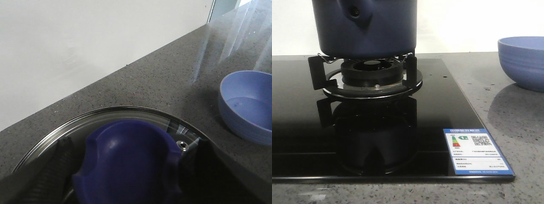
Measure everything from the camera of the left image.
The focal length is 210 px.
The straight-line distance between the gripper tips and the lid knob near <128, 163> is 0.7 centimeters.
